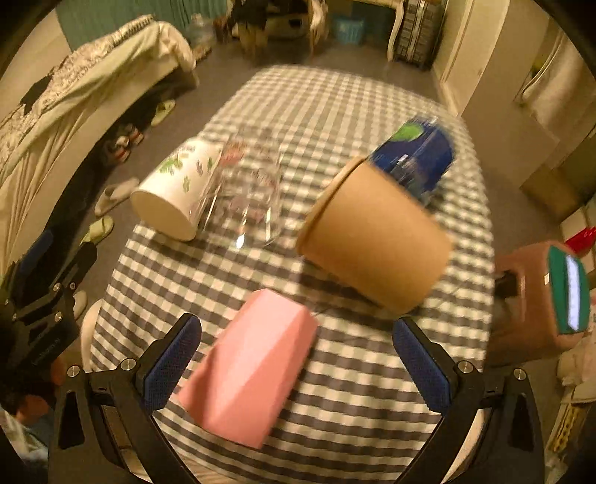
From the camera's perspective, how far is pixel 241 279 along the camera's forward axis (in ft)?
0.62

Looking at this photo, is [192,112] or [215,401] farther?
[192,112]

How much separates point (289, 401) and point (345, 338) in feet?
0.22

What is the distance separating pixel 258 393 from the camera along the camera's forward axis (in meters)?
0.11

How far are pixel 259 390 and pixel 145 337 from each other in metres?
0.13

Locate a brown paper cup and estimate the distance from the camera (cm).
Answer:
(376, 238), 12.3 cm

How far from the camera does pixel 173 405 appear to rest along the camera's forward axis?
14.3 centimetres

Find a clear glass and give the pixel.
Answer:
[250, 194]

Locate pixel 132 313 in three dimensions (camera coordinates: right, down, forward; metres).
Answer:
(-0.160, 0.061, 0.174)

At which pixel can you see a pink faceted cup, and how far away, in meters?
[248,367], 0.114 meters

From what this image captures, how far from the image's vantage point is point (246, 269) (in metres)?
0.19

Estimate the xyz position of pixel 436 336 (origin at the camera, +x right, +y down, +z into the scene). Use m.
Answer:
(0.120, 0.074, 0.162)

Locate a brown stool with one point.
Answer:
[536, 298]

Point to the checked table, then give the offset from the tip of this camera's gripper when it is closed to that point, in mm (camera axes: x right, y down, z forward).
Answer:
(335,101), offset (56, -257, 155)

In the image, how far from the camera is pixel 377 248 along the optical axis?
0.407ft

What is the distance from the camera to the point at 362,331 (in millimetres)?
170

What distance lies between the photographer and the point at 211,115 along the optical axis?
1024 millimetres

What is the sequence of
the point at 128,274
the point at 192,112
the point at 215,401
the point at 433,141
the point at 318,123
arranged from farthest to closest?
the point at 192,112 → the point at 318,123 → the point at 128,274 → the point at 433,141 → the point at 215,401

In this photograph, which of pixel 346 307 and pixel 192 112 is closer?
pixel 346 307

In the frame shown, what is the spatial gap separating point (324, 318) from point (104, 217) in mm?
1118

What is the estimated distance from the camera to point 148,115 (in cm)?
109.1

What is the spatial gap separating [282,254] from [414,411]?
0.597ft

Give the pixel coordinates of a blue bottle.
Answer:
(414, 156)
